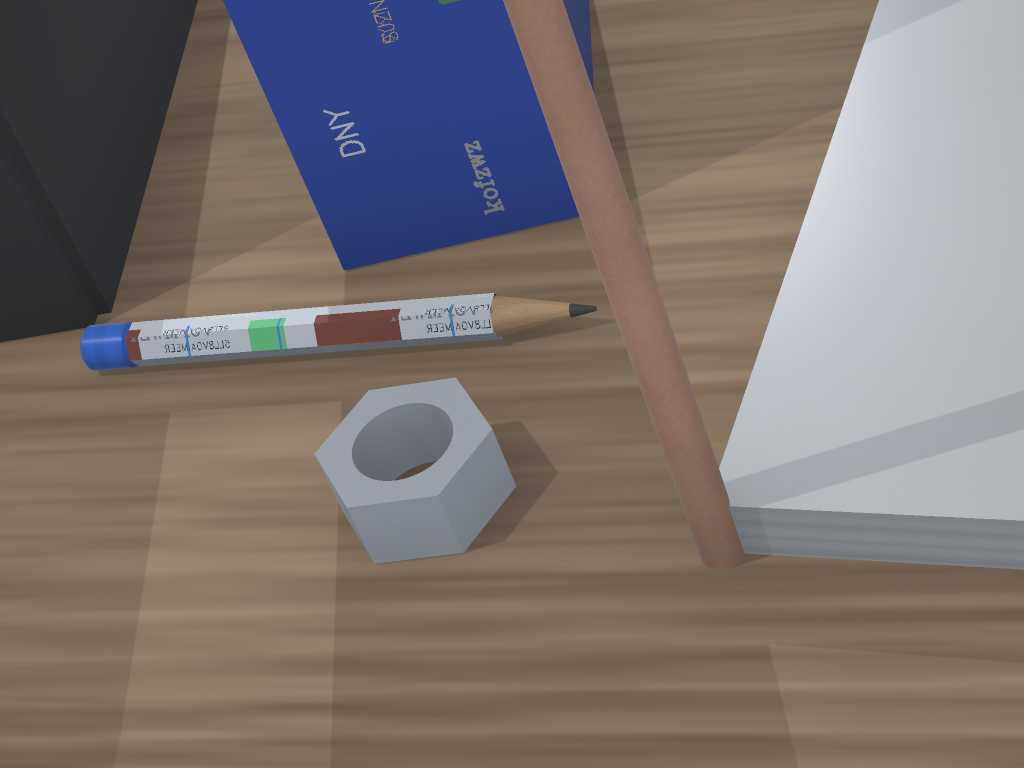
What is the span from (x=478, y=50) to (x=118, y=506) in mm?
122

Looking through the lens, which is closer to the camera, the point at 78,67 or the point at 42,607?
the point at 42,607

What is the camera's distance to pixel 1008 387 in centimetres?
44.9

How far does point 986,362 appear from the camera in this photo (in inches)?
17.91

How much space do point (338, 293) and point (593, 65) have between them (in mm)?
87

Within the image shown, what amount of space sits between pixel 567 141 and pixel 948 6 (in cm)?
17.7

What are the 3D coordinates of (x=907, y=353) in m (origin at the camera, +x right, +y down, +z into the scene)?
(0.075, -0.006, 0.463)

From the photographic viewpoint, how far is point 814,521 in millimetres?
443

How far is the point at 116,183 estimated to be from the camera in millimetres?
579

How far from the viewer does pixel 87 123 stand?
0.568 metres

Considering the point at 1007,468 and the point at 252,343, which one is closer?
the point at 1007,468

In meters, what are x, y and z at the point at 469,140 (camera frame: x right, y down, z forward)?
(-0.009, -0.052, 0.525)

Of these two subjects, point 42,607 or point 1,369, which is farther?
point 1,369

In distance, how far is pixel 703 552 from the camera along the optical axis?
454 mm

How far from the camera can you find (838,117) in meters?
0.540

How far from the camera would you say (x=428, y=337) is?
51.8 centimetres

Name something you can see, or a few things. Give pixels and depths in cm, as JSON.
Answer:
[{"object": "pencil", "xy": [318, 330], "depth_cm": 52.6}]

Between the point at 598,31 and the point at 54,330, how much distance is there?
14.8 cm
